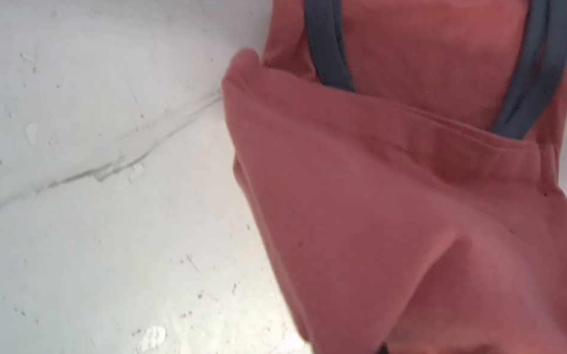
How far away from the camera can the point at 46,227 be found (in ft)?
0.839

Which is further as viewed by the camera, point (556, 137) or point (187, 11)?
point (556, 137)

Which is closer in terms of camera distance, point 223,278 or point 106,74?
point 106,74

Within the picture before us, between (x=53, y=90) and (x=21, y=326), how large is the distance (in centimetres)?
12.3

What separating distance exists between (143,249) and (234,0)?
0.149 metres

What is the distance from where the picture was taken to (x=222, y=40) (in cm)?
24.9

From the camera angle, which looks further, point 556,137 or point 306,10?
point 556,137

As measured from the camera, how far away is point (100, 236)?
260mm

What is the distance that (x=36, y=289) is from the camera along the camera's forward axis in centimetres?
26.0

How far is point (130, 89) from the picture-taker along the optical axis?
249 millimetres

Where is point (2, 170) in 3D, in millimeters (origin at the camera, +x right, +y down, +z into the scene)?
(-146, -6, 249)

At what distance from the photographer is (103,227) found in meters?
0.259

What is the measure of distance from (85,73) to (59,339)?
14.1 centimetres

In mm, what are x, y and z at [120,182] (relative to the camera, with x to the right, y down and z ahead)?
(-90, 1, 256)

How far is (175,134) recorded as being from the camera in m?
0.255

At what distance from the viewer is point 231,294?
0.896 ft

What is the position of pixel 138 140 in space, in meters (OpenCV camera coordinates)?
(-0.081, -0.022, 0.253)

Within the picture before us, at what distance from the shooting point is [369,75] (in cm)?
26.2

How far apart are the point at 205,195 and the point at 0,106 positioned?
114mm

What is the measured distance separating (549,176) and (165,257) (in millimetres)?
264

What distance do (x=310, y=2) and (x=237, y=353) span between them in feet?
0.696
